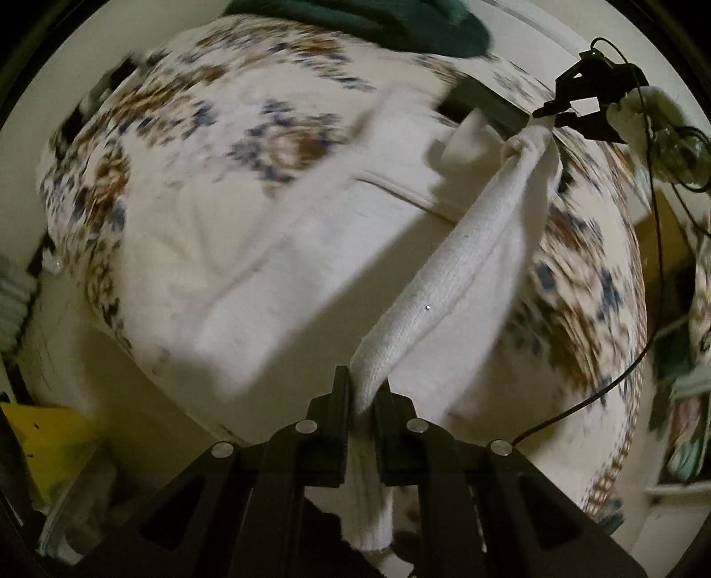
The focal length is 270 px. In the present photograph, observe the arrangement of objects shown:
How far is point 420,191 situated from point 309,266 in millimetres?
163

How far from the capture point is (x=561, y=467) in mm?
241

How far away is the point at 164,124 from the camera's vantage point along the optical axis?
27.1 cm

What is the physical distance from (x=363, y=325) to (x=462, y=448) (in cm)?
18.0

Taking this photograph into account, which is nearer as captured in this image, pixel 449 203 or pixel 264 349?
pixel 264 349

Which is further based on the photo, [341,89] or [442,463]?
[341,89]

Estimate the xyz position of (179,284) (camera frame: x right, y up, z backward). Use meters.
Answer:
(-0.187, 0.018, -0.238)

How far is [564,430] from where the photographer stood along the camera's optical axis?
251 mm

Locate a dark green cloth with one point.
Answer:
(355, 17)

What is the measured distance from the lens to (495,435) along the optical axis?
0.233 meters

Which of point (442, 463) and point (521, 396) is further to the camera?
point (521, 396)

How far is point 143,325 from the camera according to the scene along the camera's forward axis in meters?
0.222

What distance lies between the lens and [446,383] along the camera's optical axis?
0.240m

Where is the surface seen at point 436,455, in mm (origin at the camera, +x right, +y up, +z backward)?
(21, -41, -63)

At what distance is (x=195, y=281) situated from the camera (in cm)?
23.9

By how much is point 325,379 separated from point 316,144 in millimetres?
273

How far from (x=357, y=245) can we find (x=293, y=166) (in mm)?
126

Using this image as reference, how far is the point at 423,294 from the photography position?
11.4cm

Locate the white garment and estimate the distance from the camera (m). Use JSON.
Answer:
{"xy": [248, 266], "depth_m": 0.246}

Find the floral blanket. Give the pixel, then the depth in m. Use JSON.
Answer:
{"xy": [186, 115], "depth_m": 0.282}
